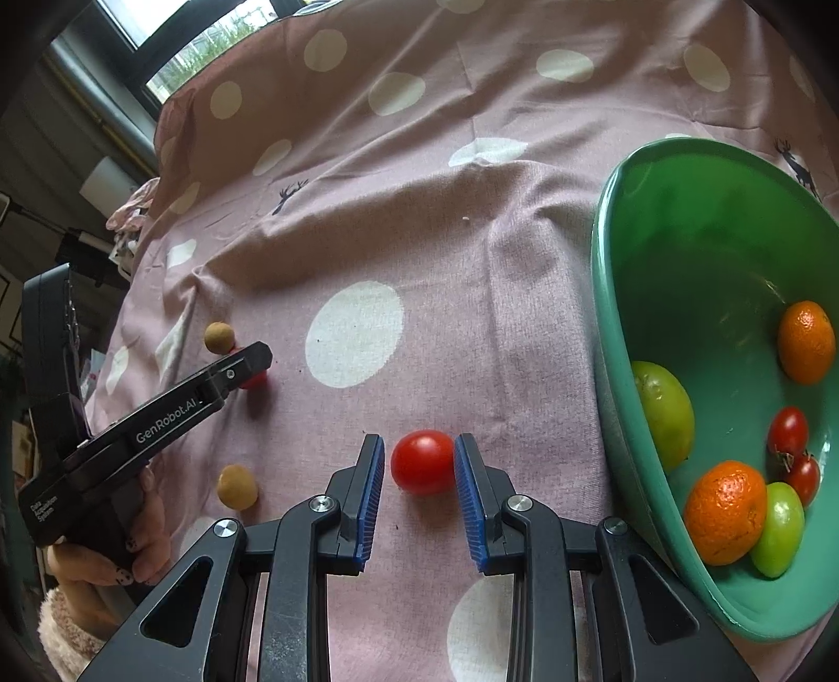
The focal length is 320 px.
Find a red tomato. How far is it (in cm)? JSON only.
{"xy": [423, 455], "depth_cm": 11.7}
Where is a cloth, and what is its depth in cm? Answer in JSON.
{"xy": [380, 185], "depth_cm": 20.6}
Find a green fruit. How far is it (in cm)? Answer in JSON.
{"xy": [665, 403], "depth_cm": 9.2}
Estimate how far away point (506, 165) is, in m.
0.164
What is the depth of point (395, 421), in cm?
15.8
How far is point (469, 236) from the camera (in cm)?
17.9
